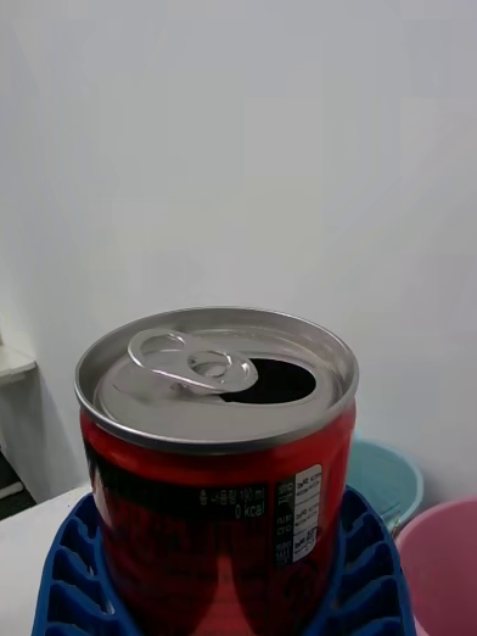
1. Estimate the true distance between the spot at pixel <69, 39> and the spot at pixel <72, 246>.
Roughly 36.2 cm.
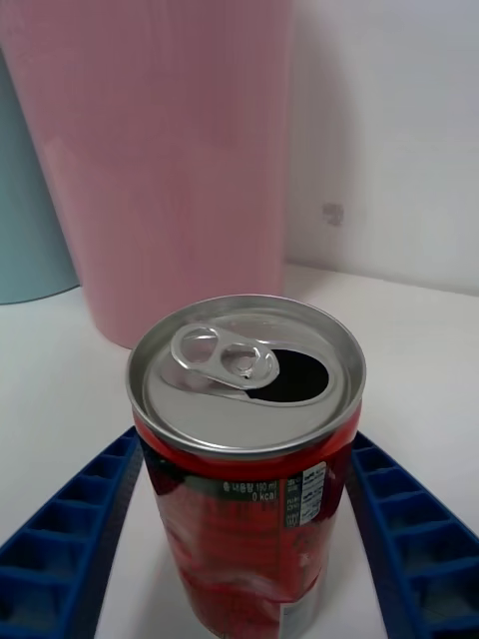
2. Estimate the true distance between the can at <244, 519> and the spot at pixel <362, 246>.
Roughly 28.4 cm.
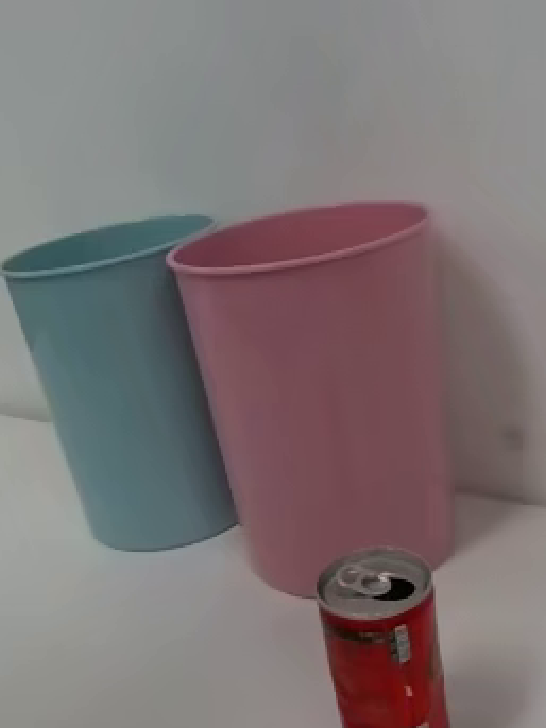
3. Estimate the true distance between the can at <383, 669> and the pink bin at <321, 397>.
Roughly 17.5 cm.
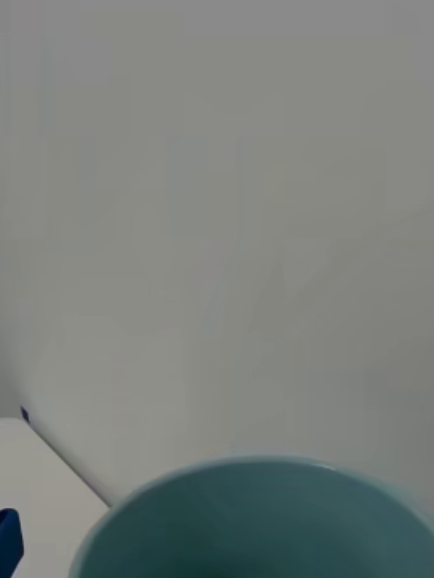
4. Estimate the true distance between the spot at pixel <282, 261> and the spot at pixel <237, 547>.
Roughly 15.9 cm.
